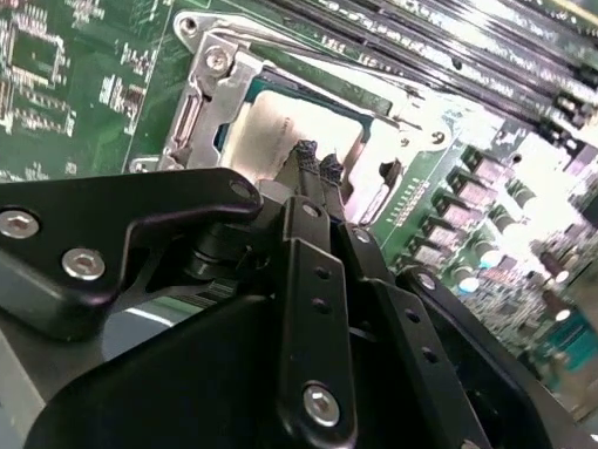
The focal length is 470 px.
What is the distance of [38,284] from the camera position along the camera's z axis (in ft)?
0.209

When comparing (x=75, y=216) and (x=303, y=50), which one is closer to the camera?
(x=75, y=216)

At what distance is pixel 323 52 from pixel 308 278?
0.297ft

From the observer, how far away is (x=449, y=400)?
76 mm

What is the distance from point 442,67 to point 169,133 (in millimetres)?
95

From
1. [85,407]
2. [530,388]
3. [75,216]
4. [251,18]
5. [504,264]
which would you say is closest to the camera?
[85,407]

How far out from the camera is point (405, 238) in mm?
192

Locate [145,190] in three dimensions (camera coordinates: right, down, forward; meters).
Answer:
(-0.031, -0.007, 0.093)

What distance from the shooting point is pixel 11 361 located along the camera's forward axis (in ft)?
0.210

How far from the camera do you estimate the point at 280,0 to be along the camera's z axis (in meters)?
0.141

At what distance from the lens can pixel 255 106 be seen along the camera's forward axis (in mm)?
153

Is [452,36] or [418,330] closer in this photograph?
[418,330]

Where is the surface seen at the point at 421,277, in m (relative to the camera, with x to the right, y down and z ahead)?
(0.032, 0.014, 0.123)

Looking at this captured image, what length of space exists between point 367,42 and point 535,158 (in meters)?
0.078

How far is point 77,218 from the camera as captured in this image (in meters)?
0.076

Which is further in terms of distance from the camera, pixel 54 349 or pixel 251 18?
pixel 251 18

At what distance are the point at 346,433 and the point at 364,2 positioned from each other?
0.410 ft

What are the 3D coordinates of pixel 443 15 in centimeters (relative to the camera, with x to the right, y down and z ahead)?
(4.5, -6.5, 14.5)

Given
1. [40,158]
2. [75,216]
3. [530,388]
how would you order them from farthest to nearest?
[40,158] > [530,388] > [75,216]

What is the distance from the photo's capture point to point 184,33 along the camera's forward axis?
0.480ft

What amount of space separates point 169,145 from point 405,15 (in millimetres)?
89

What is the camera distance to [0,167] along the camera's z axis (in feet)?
0.561
